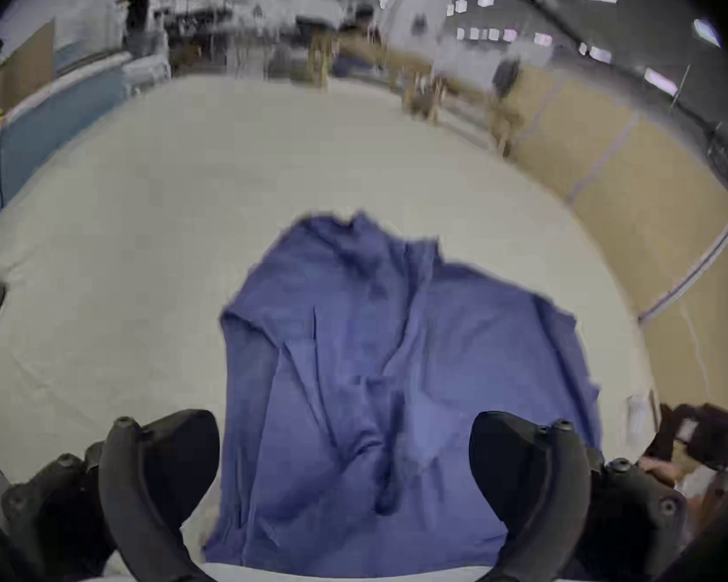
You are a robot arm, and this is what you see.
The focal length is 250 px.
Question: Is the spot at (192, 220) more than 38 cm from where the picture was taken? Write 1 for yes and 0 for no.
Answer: 0

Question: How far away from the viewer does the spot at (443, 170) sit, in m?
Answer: 0.533 m

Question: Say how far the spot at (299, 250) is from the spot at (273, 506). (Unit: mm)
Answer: 250 mm

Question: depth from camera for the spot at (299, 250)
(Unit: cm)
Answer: 27.3 cm

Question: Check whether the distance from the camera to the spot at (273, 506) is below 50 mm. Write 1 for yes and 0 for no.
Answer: 0

